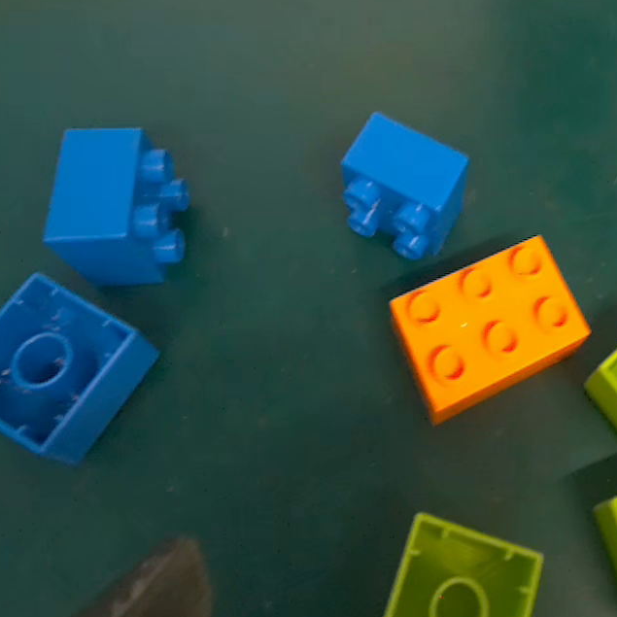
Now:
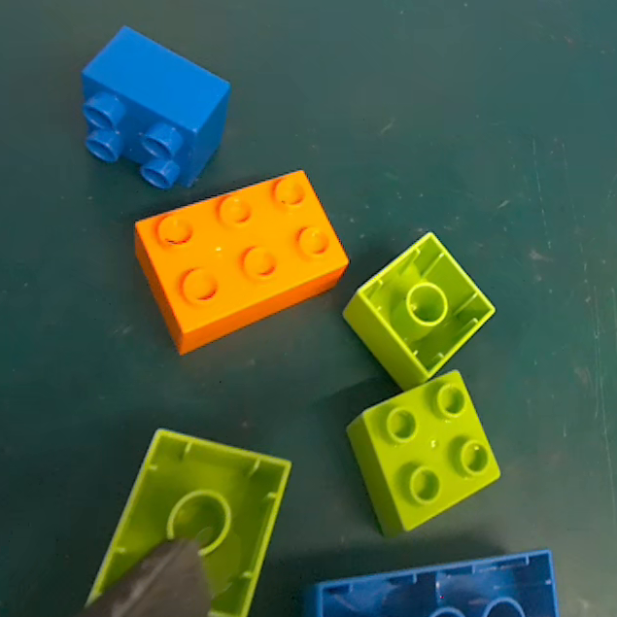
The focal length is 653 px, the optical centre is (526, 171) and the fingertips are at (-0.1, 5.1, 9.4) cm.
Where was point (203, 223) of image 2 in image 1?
[449, 298]
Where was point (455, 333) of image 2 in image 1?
out of view
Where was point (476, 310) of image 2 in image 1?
out of view
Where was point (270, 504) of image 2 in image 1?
[524, 599]
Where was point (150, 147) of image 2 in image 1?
[400, 226]
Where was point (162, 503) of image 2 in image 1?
[424, 589]
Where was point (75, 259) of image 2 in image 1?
[344, 332]
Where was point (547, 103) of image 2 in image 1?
out of view
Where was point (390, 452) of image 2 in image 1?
out of view
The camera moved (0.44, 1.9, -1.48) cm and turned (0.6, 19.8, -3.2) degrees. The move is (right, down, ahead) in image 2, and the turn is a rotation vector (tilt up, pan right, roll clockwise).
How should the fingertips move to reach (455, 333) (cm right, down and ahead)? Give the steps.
In image 1: out of view, so can't triangulate
Depth ≈ 20.3 cm
Right of the camera ≈ -2.2 cm
Down from the camera ≈ 4.7 cm
Offset = (right, down, depth) - fingertips = (-2.2, 4.7, 20.3) - (-0.1, 5.1, 9.4) = (-2.1, -0.4, 10.9) cm
Between the fingers? no
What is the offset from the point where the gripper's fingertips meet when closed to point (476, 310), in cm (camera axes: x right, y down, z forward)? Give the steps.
In image 1: out of view, so can't triangulate
Depth ≈ 20.7 cm
Right of the camera ≈ -1.6 cm
Down from the camera ≈ 4.1 cm
Offset = (right, down, depth) - fingertips = (-1.6, 4.1, 20.7) - (-0.1, 5.1, 9.4) = (-1.5, -1.0, 11.3) cm
Between the fingers? no
